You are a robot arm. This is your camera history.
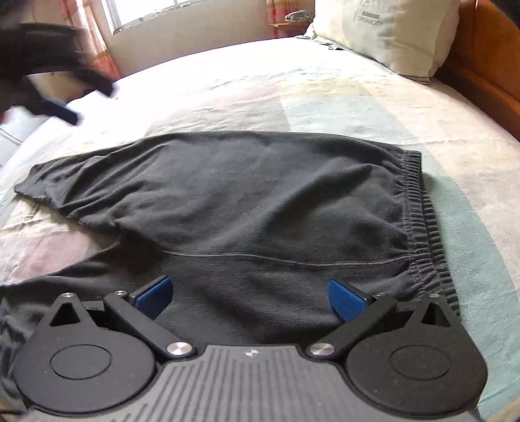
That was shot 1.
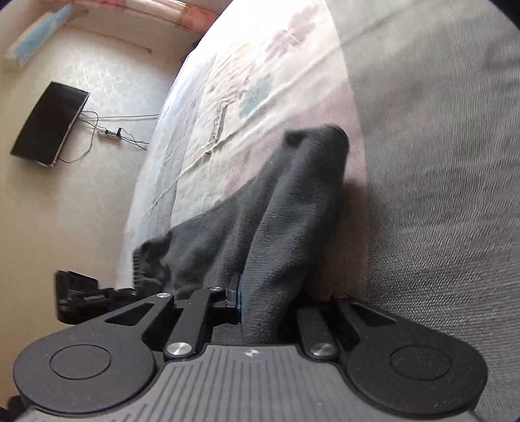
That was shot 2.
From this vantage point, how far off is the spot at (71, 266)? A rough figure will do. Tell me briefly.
About 1314 mm.
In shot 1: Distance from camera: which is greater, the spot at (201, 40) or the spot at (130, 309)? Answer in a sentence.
The more distant is the spot at (201, 40).
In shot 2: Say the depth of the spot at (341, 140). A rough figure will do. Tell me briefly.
Somewhere near 113 mm.
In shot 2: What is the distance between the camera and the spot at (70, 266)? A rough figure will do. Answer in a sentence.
That's 1309 mm.
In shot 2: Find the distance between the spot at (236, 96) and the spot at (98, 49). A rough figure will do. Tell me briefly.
~2477 mm
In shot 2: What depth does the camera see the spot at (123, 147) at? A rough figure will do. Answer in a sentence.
It's 1683 mm away.
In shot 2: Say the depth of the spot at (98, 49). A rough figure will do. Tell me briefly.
Looks like 1572 mm.
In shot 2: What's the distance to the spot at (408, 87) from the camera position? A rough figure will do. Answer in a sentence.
The depth is 107 mm.
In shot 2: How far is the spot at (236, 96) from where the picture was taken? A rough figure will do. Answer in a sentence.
It's about 332 mm away.
